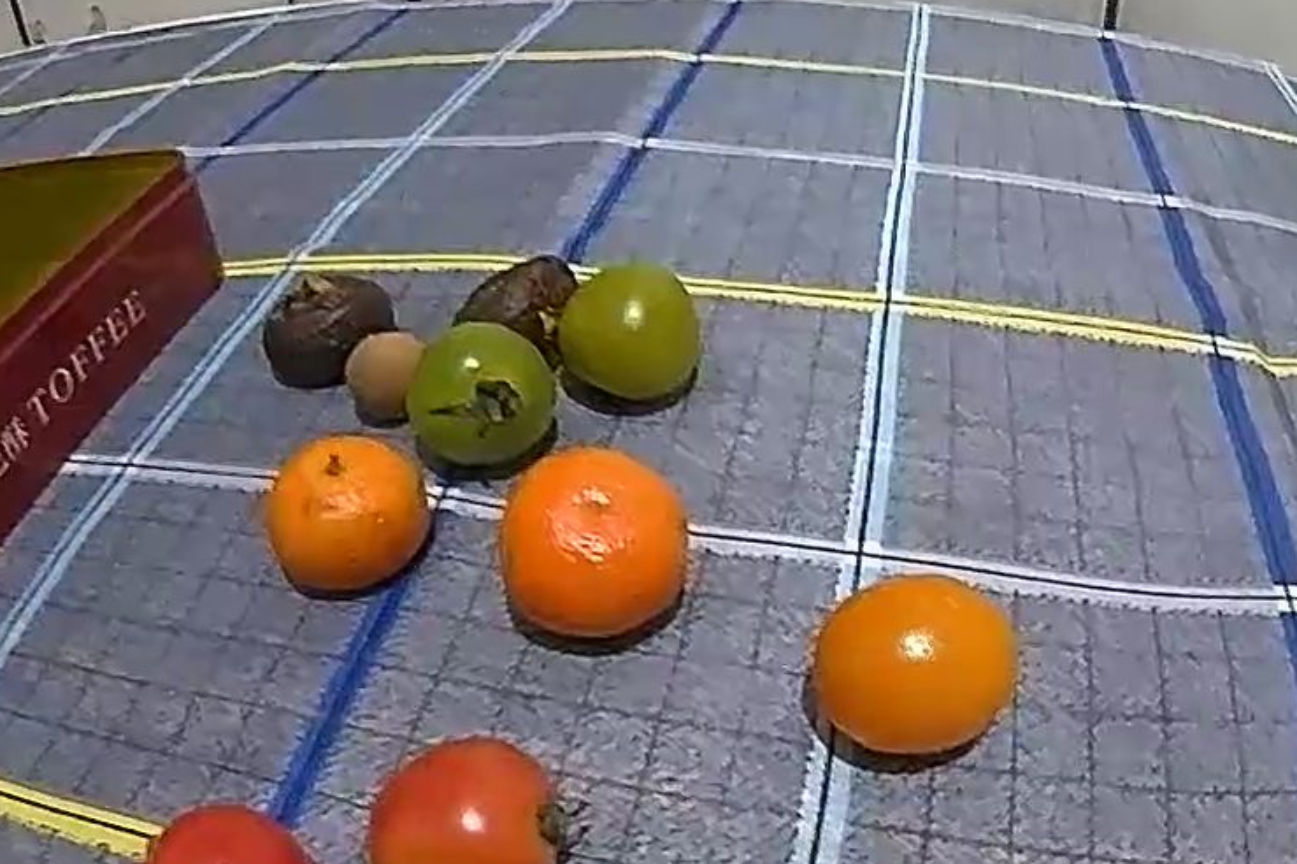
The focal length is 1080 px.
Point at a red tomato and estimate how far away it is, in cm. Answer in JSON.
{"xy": [467, 838], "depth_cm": 17.2}
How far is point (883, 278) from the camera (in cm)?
32.3
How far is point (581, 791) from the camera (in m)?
0.206
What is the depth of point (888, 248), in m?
0.341
